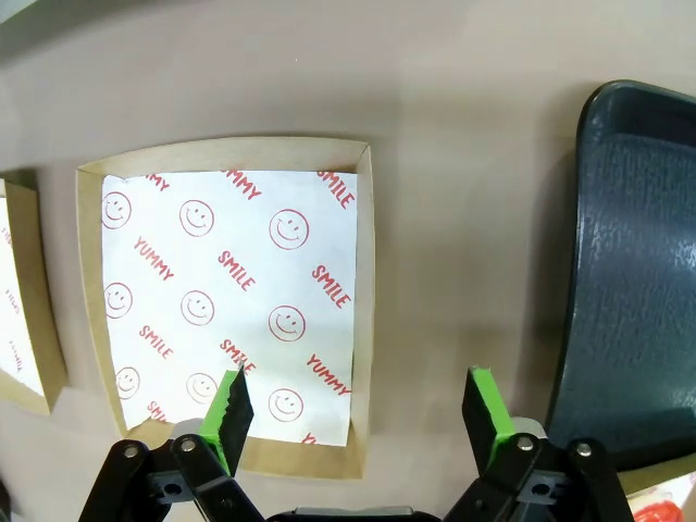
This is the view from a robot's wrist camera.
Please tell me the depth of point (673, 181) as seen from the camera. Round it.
I'd say 14 cm.
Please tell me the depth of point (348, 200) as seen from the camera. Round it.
I'd say 16 cm.
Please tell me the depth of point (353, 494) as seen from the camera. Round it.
I'd say 20 cm.
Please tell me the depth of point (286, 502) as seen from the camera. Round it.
I'd say 21 cm.
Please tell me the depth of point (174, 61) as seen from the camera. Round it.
I'd say 16 cm.
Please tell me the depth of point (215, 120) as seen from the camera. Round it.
I'd say 16 cm.
